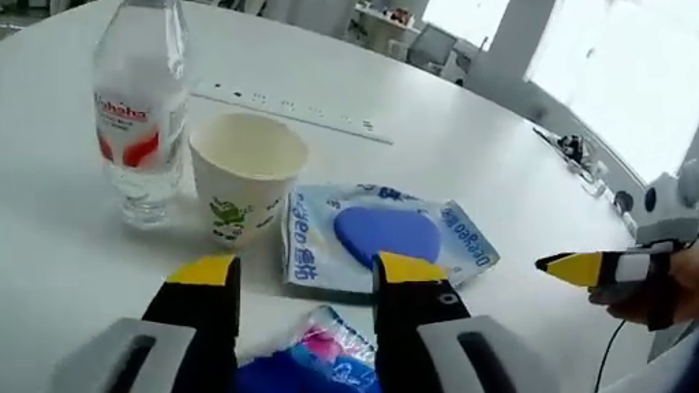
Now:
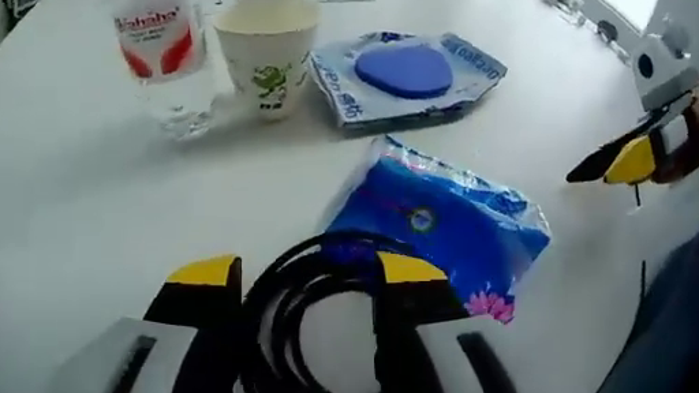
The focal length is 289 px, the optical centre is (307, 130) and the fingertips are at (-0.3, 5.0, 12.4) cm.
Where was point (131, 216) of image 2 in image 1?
[59, 267]
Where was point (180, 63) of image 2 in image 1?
[142, 162]
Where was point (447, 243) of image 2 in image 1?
out of view
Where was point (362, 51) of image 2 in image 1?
[351, 203]
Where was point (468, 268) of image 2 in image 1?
out of view
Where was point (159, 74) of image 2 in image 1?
[120, 162]
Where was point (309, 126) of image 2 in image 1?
[256, 268]
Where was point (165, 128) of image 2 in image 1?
[125, 205]
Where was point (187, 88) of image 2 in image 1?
[147, 183]
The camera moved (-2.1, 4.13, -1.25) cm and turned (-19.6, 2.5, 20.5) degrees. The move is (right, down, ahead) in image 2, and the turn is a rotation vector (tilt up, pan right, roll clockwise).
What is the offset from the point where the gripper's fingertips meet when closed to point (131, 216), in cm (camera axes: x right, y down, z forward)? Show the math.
Match in image 1: (59, 267)
Lens distortion: too large to triangulate
Estimated depth ~ 15.8 cm
Right of the camera ~ -11.5 cm
Down from the camera ~ 5.6 cm
From the fingertips = (right, down, depth) - fingertips = (-11.5, 5.6, 15.8) - (-0.3, 5.0, 12.4) = (-11.2, 0.6, 3.4) cm
Between the fingers? no
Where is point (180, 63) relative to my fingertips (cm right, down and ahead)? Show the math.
Match in image 1: (142, 162)
Lens distortion: too large to triangulate
Estimated depth ~ 15.2 cm
Right of the camera ~ -7.3 cm
Down from the camera ~ -3.9 cm
From the fingertips = (right, down, depth) - fingertips = (-7.3, -3.9, 15.2) - (-0.3, 5.0, 12.4) = (-7.0, -8.9, 2.8) cm
Between the fingers? no
